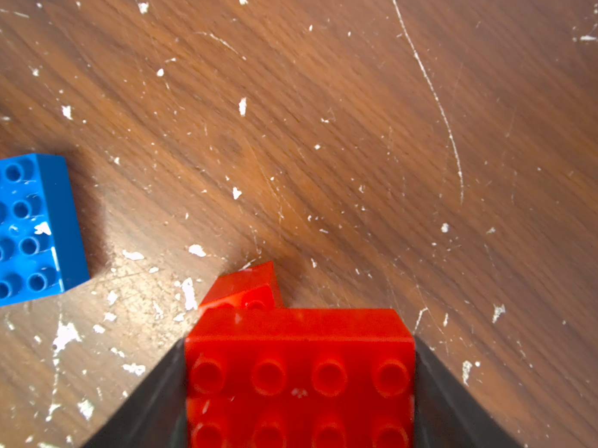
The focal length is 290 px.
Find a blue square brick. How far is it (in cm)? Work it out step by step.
Pixel: (26, 213)
Edges: (13, 158), (41, 296)
Span in pixels = sqrt((41 - 13)**2 + (296 - 158)**2) = 141 px
True span ~ 6.2 cm
Distance = focal length * true span / span in pixels = 290 * 6.2 / 141 = 12.8 cm
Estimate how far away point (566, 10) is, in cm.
17.0
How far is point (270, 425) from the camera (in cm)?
7.3
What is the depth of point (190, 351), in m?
0.075
